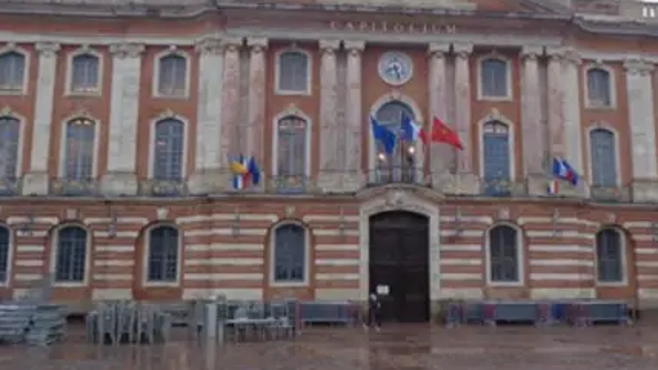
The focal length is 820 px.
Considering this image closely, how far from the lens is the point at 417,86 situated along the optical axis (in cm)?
3640

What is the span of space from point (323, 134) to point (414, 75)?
16.4 ft

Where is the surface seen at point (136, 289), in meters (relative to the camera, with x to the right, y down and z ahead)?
(-8.11, 4.39, 35.27)

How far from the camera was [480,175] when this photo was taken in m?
35.6

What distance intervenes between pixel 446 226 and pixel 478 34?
8807mm

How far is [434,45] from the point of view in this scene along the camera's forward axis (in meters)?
36.0

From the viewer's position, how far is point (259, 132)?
1378 inches

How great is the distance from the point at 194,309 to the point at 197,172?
9.32 m

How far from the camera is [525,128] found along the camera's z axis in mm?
35883

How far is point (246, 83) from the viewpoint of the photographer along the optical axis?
3571cm

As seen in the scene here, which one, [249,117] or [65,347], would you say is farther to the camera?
[249,117]

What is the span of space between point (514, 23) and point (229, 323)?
62.2ft

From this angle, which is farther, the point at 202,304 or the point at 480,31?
the point at 480,31

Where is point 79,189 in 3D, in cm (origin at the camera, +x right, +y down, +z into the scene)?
(-1066, 18, 3570)

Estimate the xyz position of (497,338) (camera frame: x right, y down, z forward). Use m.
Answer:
(5.30, 4.83, 25.92)

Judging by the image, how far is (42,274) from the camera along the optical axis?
35.1 m

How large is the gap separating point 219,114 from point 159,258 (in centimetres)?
668

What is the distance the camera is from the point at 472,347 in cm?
2247

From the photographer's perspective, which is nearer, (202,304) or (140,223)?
(202,304)

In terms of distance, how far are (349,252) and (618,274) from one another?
12682 mm

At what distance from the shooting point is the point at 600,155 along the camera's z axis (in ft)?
124
